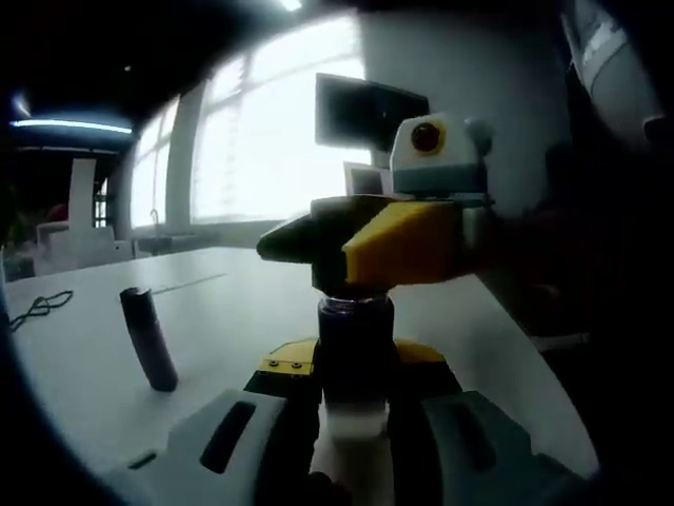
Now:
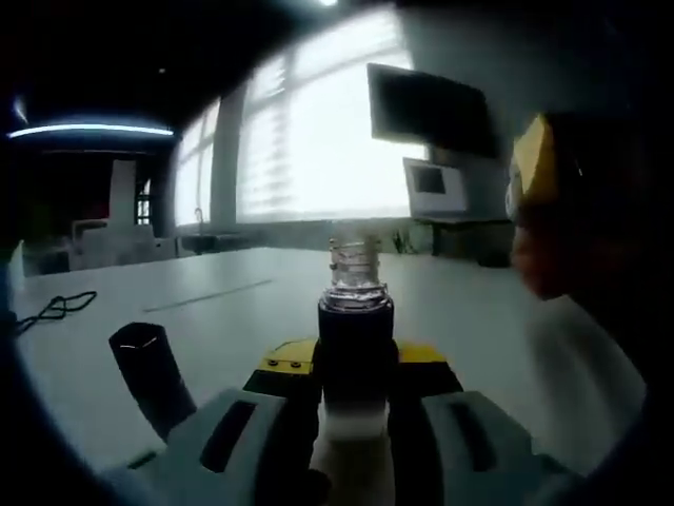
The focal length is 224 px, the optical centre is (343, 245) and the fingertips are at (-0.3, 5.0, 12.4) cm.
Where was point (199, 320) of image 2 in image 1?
[167, 319]
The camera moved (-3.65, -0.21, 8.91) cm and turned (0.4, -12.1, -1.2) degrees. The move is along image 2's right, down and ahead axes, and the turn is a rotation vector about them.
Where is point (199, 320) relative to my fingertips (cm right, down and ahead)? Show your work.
Match in image 1: (167, 319)
Lens distortion: too large to triangulate
Estimated depth ≈ 24.5 cm
Right of the camera ≈ -19.6 cm
Down from the camera ≈ 10.3 cm
From the fingertips = (right, down, depth) − fingertips = (-19.6, 10.3, 24.5) − (-0.3, 5.0, 12.4) = (-19.3, 5.3, 12.1) cm
If I closed now, would that point be between the fingertips? no
